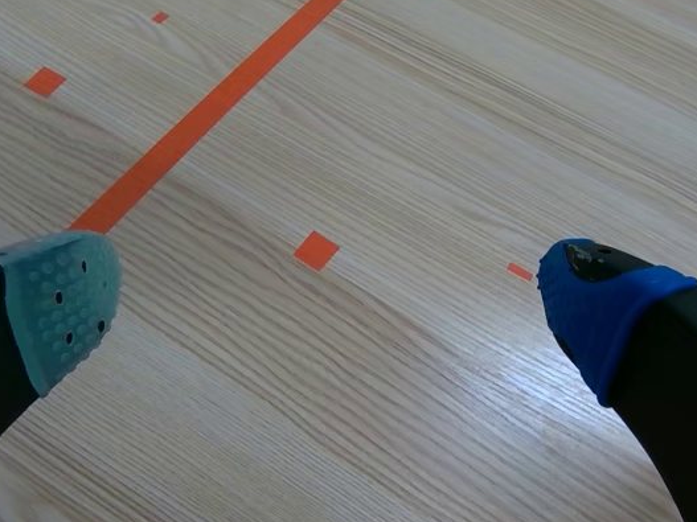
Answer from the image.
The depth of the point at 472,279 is 0.297 m.
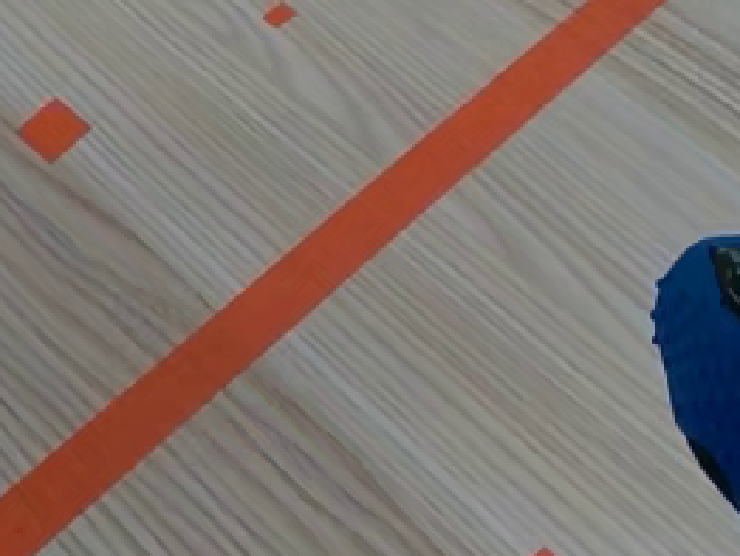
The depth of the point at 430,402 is 0.322 m.
